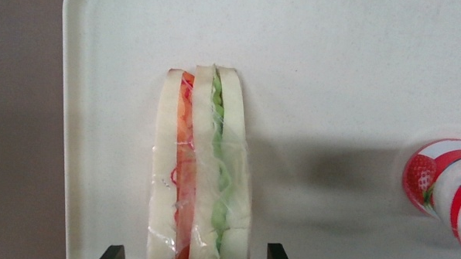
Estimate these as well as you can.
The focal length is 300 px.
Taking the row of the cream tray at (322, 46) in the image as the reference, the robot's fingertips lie below it.
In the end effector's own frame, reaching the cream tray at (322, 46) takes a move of 7.7 cm right, 10.7 cm up and 3.5 cm forward.
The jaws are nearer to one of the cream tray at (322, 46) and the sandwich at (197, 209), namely the sandwich.
